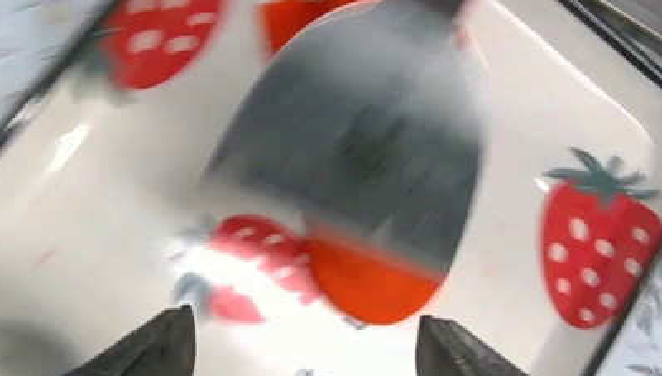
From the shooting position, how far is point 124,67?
30.1 cm

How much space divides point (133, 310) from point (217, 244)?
0.04m

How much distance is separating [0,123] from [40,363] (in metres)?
0.10

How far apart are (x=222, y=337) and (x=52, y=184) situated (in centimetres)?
9.3

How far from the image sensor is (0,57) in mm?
292

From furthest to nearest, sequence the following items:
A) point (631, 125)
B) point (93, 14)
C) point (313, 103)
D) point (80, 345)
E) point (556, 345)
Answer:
point (631, 125) > point (556, 345) > point (93, 14) > point (80, 345) > point (313, 103)

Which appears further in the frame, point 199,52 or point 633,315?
point 633,315

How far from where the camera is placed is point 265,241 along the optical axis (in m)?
0.30

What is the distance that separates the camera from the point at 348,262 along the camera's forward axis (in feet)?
1.01

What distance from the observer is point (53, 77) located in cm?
29.4

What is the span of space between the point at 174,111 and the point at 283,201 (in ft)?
0.30

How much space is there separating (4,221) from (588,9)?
29.2 centimetres

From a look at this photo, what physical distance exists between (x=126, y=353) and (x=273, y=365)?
7.57 inches

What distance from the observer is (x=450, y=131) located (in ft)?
0.77

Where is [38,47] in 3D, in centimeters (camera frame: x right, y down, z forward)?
(-12.1, -5.8, 29.6)

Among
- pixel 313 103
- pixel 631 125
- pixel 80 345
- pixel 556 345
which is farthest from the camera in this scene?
pixel 631 125

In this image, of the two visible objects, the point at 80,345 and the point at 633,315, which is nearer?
the point at 80,345

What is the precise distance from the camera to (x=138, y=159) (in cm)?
29.7

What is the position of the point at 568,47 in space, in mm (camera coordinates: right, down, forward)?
(117, -69, 361)

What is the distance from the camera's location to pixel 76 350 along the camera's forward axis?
0.911 feet

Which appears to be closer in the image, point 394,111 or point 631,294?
point 394,111

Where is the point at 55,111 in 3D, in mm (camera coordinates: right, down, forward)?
(-113, -31, 292)

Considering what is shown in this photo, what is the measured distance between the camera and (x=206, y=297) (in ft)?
0.97
